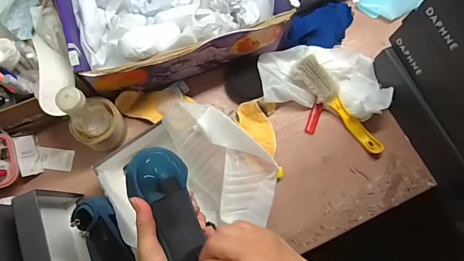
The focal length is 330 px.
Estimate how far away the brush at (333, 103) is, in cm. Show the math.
Edge pixels: (303, 57), (376, 155)
True size across the line of sight ≈ 23.9 cm
Apparent size = √((376 − 303)² + (155 − 57)²) = 122 px
Distance from the camera = focal length × true size ÷ apparent size = 330 × 23.9 ÷ 122 = 64.6 cm
